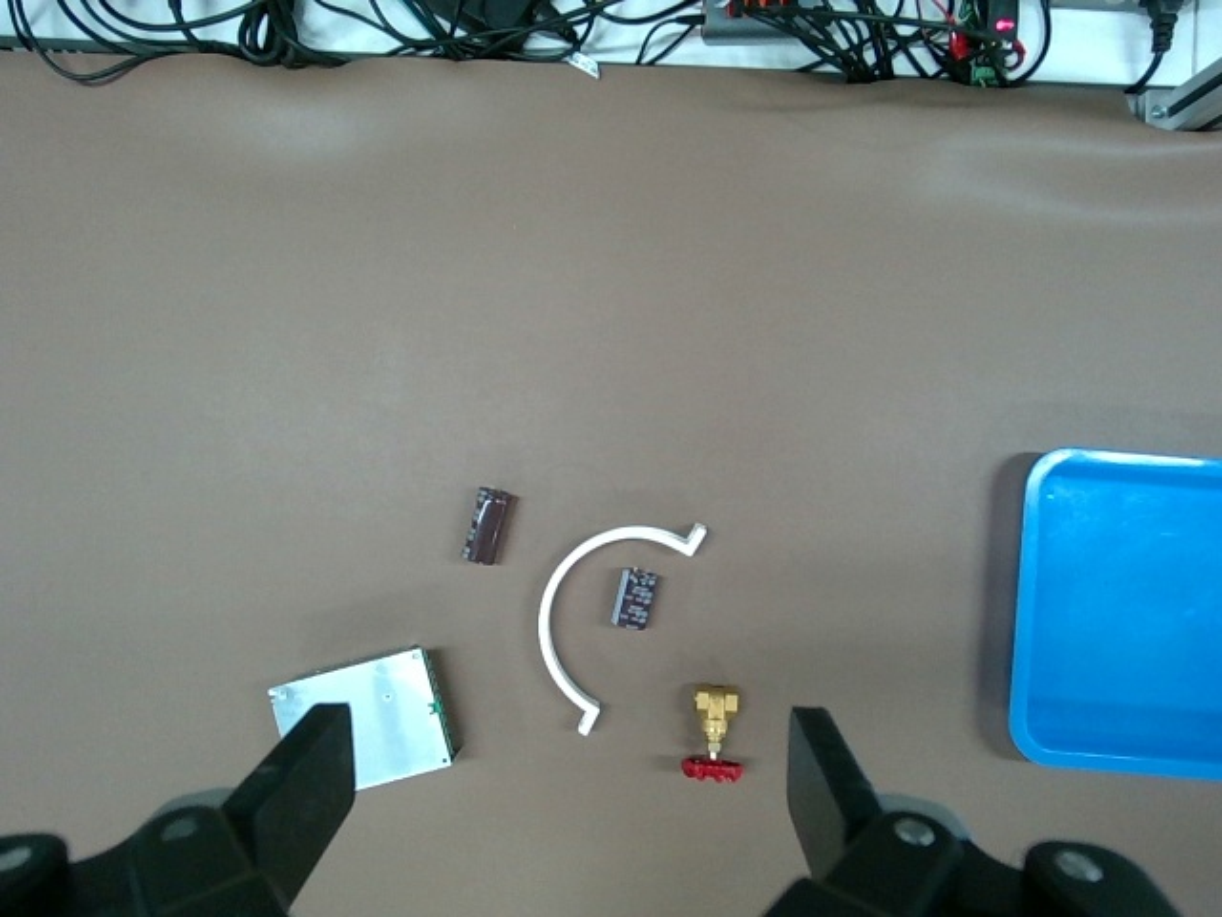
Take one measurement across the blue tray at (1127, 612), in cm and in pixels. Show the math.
True size ≈ 26.1 cm
Edges: (1113, 770), (1128, 453)
Size in pixels = √((1128 - 1113)² + (770 - 453)²) = 317 px
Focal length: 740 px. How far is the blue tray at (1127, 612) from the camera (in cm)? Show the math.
Distance from the camera = focal length · true size / size in pixels = 740 · 26.1 / 317 = 60.9 cm
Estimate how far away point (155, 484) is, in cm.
63.7
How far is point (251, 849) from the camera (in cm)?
11.1
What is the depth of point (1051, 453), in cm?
61.0
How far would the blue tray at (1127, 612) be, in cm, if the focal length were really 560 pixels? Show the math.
Distance from the camera = focal length · true size / size in pixels = 560 · 26.1 / 317 = 46.1 cm
